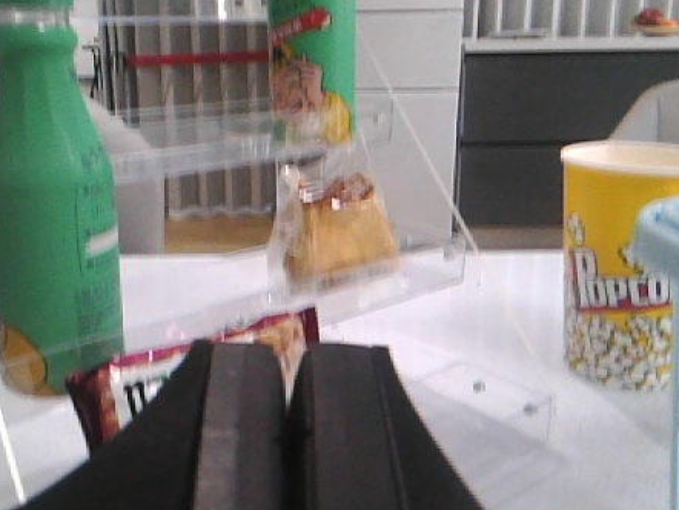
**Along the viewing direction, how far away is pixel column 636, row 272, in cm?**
57.7 cm

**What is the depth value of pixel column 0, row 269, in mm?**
362 mm

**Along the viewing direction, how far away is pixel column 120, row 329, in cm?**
39.5 cm

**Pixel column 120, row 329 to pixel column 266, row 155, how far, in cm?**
18.1 cm

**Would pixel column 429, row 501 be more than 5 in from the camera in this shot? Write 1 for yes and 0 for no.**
0

